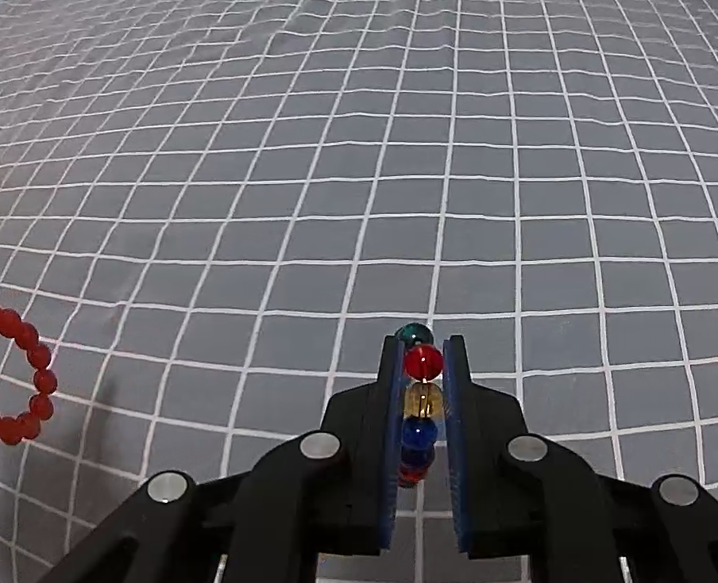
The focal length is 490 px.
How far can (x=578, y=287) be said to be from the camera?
26.9 cm

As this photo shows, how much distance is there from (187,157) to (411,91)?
7.93 inches

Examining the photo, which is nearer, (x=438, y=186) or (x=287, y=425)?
(x=287, y=425)

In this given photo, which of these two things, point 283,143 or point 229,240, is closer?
point 229,240

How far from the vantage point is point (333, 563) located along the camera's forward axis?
0.210m

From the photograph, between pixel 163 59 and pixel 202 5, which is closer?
pixel 163 59

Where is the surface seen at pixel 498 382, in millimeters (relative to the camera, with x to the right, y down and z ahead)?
(72, 49, 247)

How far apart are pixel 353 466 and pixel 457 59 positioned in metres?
0.433

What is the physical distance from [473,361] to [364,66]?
307 millimetres

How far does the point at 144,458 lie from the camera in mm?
249

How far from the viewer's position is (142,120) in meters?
0.426

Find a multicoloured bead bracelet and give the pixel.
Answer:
[419, 406]

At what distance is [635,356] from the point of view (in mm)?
239

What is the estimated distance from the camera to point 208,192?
1.170ft

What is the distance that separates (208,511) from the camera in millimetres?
70

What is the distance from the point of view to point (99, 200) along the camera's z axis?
1.213ft

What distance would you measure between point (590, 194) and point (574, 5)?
31.6 cm

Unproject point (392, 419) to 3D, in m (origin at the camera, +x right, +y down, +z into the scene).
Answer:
(0.006, 0.023, 0.086)
